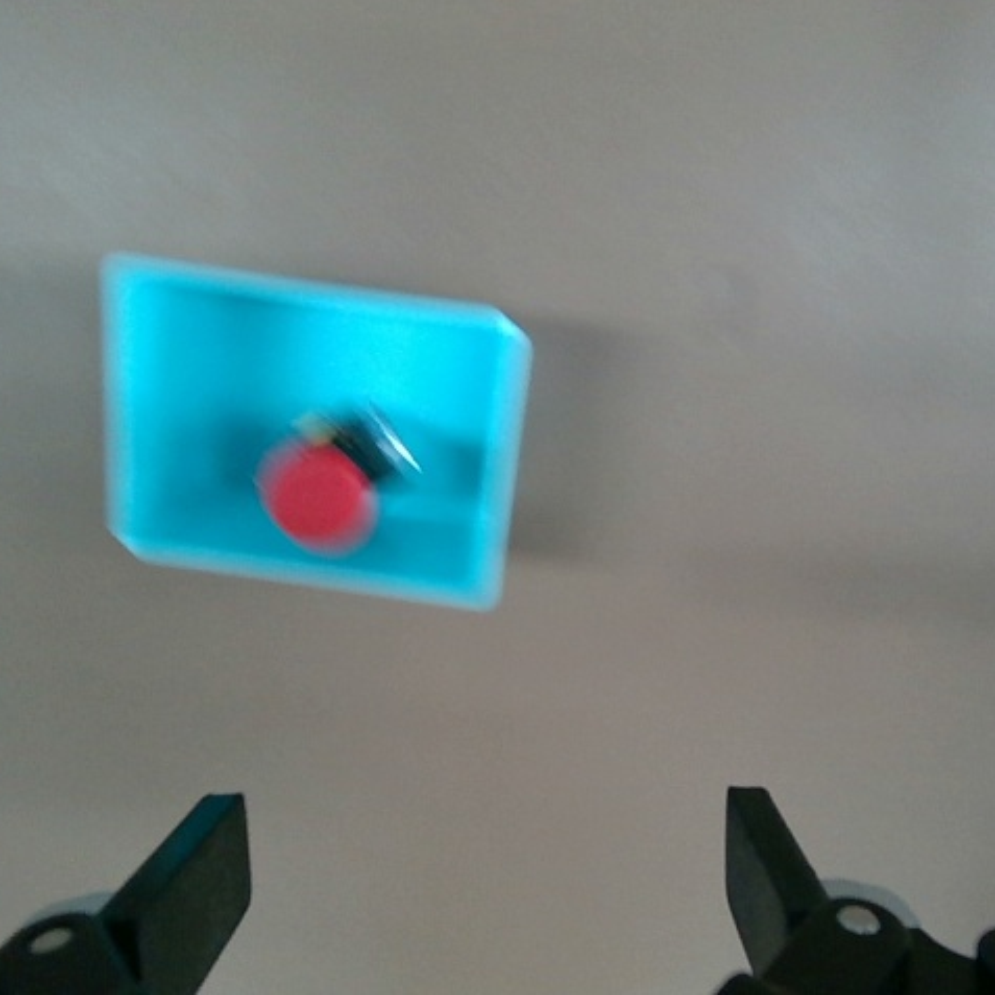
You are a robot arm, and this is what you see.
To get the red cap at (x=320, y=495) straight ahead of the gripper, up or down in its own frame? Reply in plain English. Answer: In the gripper frame, pointing straight at the red cap at (x=320, y=495) requires the gripper to move up.
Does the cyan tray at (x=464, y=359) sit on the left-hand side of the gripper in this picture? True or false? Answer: true
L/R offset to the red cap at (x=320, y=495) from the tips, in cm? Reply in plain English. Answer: Taken left-right from the claw, the red cap at (x=320, y=495) is located 6.9 centimetres left.
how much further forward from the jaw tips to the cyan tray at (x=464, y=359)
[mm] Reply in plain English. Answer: Along the gripper's pointing direction, the cyan tray at (x=464, y=359) lies ahead of the fingertips by 196 millimetres.
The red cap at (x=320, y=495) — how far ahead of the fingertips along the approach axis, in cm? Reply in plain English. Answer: Along the tool axis, the red cap at (x=320, y=495) sits beyond the tool tip by 12.7 centimetres.
